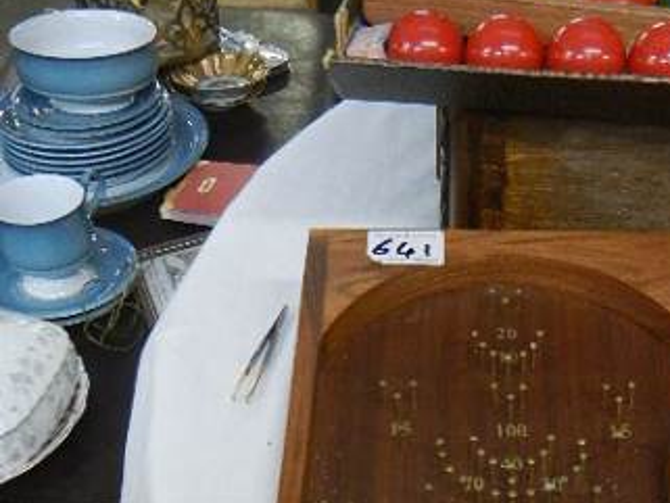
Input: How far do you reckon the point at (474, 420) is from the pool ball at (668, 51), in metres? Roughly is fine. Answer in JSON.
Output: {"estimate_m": 0.26}
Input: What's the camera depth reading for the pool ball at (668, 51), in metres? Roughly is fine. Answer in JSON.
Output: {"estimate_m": 1.07}
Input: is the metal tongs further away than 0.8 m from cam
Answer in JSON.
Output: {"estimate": true}
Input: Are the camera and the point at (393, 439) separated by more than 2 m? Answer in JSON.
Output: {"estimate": false}
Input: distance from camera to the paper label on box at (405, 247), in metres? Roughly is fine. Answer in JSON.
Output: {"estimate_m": 1.08}
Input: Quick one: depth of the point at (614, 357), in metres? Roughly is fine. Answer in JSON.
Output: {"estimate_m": 1.04}
